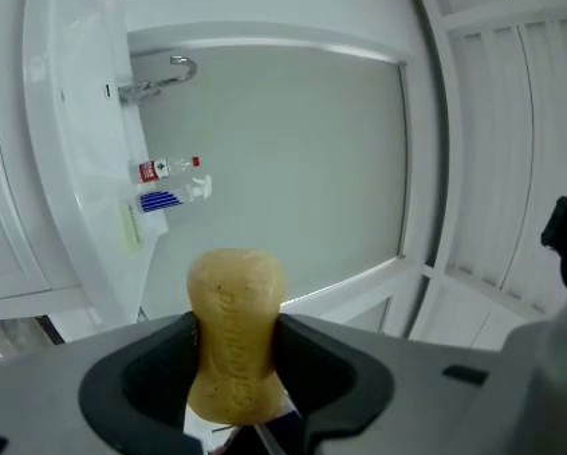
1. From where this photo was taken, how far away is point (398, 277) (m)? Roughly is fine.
1.7
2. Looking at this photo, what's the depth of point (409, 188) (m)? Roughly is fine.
1.6
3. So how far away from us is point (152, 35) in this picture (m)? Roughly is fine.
0.5
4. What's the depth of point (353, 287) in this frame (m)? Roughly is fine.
1.5
